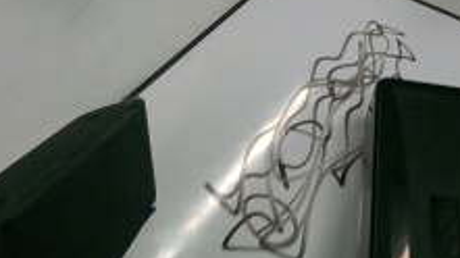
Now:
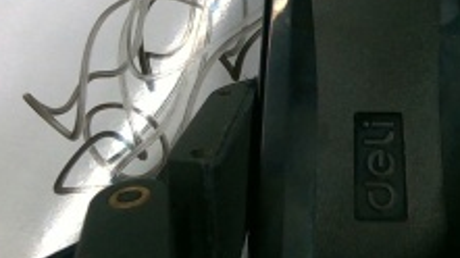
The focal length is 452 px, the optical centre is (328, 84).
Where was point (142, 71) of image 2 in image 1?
[281, 176]
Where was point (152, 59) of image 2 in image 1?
[287, 168]
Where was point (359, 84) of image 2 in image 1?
[436, 180]
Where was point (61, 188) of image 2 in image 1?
[227, 246]
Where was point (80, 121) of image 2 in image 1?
[240, 204]
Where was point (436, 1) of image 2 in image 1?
out of view
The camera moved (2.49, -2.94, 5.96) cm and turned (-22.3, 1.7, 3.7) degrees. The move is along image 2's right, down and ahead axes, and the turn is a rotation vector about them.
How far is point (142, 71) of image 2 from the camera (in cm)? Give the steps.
In image 1: (281, 176)
Lens distortion: small
Corrected for the turn = (281, 176) rotated by (22.3, -1.7, -3.7) degrees = (268, 1)
Shift in x = 268 − 142 = 126 px
Pixels from centre = 268 − 328 = -60 px
Depth = (focal length × move right − pixels from centre × move ahead) ÷ shift = (452 × 2.49 − (-60) × 5.96) ÷ 126 = (1125.48 − (-357.6)) ÷ 126 = 1483.08 ÷ 126 = 11.8 cm
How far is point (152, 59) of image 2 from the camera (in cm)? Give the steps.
In image 1: (287, 168)
Lens distortion: small
Corrected for the turn = (287, 168) rotated by (22.3, -1.7, -3.7) degrees = (273, -7)
Shift in x = 273 − 152 = 121 px
Pixels from centre = 273 − 328 = -55 px
Depth = (focal length × move right − pixels from centre × move ahead) ÷ shift = (452 × 2.49 − (-55) × 5.96) ÷ 121 = (1125.48 − (-327.8)) ÷ 121 = 1453.28 ÷ 121 = 12.0 cm
